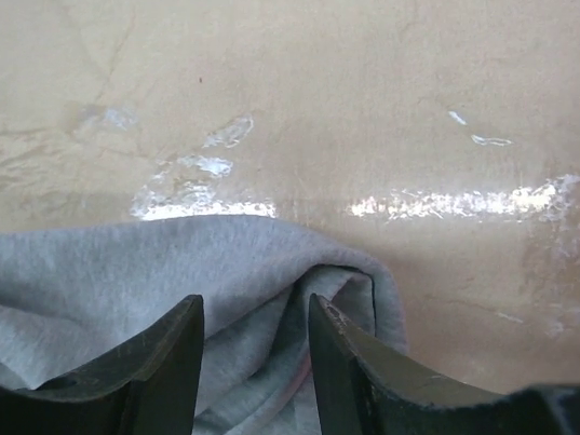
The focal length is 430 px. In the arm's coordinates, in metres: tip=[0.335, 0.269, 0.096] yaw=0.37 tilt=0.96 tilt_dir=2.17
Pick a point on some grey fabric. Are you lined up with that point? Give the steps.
Grey fabric: pixel (14, 308)
Where the gripper would land if lowered vertically: (279, 300)
Gap right in the picture ≈ -0.132 m
Gap up in the picture ≈ -0.006 m
Picture right, in the arm's axes = (cos(yaw), sin(yaw)) = (cos(0.37), sin(0.37)) = (0.932, 0.362)
Picture up, in the arm's axes = (-sin(yaw), cos(yaw)) = (-0.362, 0.932)
Move = gap right * picture right + gap up * picture up = -0.132 * (0.932, 0.362) + (-0.006) * (-0.362, 0.932) = (-0.121, -0.053) m
Goal = tip + move = (0.335, 0.269) + (-0.121, -0.053) = (0.214, 0.216) m
Length of the move = sqrt((-0.121)^2 + (-0.053)^2) = 0.132 m
Lined up (within 0.02 m)? 0.132 >= 0.02, so no
